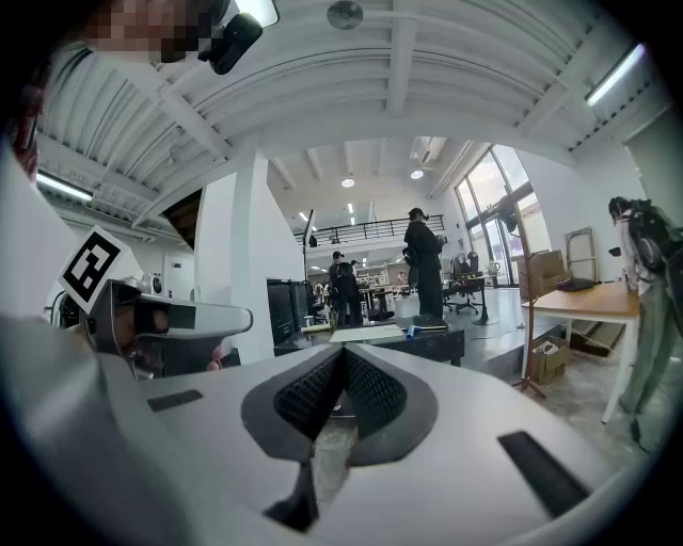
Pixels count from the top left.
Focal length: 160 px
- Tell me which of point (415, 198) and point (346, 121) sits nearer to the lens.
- Point (346, 121) is closest.
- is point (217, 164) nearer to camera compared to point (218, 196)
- yep
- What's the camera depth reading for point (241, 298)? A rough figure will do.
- Somewhere near 1.2m.
